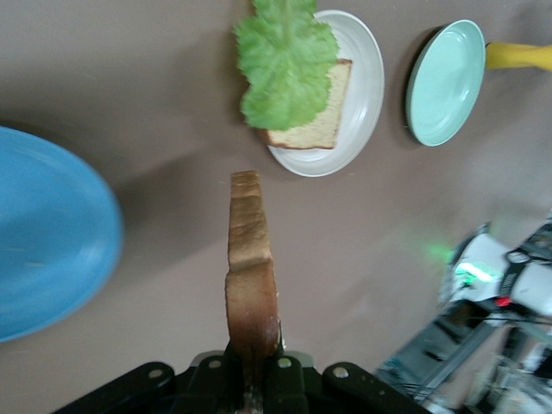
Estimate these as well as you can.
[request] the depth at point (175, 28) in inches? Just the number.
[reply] 12.6
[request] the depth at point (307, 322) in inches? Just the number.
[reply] 24.7
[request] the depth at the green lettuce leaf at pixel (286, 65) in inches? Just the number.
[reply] 13.6
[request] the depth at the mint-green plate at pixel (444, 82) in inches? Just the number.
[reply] 23.1
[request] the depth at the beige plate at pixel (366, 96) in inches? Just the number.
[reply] 18.9
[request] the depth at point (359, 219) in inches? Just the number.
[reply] 23.7
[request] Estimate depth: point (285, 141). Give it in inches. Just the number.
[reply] 15.6
